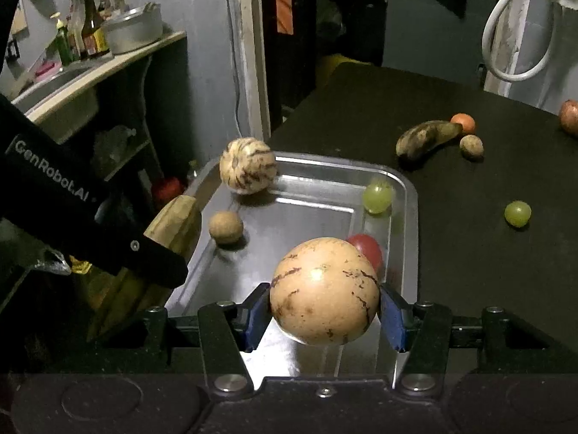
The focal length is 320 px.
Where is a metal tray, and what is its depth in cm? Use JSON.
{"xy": [313, 199], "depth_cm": 29.4}
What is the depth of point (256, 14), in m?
0.816
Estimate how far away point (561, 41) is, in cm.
50.4
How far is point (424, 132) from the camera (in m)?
0.328
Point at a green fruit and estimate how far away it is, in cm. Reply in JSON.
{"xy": [517, 212], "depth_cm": 25.9}
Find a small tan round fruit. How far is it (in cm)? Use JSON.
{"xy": [225, 226], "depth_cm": 23.7}
